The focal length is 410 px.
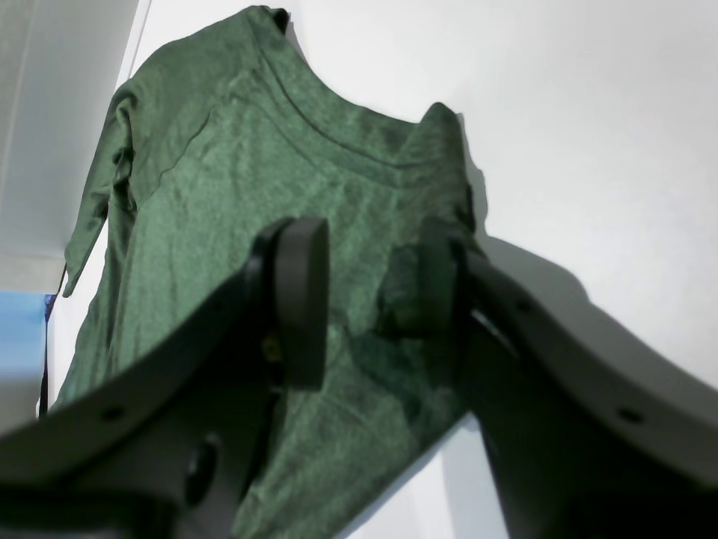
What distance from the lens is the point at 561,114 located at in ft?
0.361

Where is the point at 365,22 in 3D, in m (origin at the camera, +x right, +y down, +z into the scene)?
(0.003, -0.107, 0.177)

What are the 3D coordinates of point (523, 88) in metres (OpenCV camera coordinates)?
(0.050, -0.054, 0.119)

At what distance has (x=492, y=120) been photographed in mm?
126

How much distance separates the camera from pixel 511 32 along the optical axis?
12.4 cm

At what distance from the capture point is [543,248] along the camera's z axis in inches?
4.34

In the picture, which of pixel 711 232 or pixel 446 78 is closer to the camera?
pixel 711 232

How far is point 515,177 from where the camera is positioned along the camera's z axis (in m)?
0.119

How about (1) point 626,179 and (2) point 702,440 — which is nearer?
(2) point 702,440

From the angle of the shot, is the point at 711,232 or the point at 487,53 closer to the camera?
the point at 711,232

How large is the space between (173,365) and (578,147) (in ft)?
0.353

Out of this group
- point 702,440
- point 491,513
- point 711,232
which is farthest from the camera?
point 491,513

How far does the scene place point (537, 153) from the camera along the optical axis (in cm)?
11.4

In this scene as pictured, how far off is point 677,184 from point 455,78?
7.9cm

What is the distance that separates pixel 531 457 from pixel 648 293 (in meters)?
0.052

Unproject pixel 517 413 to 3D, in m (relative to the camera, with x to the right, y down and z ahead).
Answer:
(0.028, 0.026, 0.071)

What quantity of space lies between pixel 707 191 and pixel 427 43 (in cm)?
10.6

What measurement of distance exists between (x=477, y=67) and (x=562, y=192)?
0.177 feet

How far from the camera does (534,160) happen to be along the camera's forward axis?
0.376 ft

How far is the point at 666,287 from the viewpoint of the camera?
0.289 ft

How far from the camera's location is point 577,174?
10.5cm

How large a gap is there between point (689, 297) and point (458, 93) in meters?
0.093

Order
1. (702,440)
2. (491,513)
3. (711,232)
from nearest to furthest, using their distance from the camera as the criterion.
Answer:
(702,440) < (711,232) < (491,513)
